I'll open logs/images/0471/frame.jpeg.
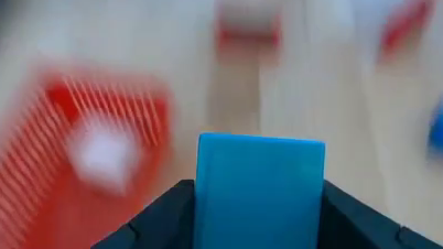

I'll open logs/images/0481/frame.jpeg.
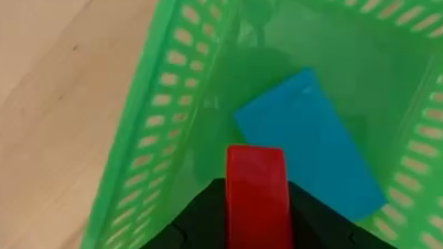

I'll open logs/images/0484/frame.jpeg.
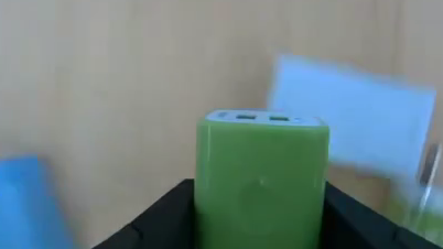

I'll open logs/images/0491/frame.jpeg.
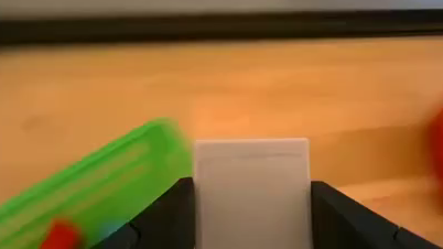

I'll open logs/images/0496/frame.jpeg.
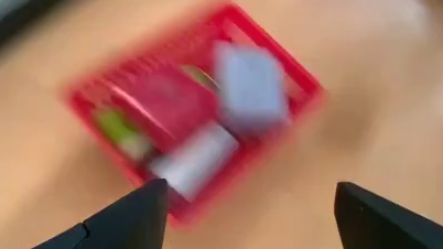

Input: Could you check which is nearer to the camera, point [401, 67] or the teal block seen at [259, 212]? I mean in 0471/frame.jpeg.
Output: The closer one is the teal block seen at [259, 212].
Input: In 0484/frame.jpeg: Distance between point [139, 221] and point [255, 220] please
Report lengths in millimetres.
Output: roughly 29 millimeters
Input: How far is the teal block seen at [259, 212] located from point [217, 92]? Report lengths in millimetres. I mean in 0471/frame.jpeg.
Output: Around 243 millimeters, point to point.
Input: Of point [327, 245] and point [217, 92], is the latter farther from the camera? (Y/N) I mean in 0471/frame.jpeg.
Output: Y.
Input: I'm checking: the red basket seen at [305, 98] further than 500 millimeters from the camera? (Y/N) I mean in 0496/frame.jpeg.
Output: N.
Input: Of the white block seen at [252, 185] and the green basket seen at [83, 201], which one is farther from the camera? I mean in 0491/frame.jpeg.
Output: The more distant is the green basket.
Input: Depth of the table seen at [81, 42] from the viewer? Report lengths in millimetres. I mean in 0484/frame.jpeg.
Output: That's 160 millimeters.
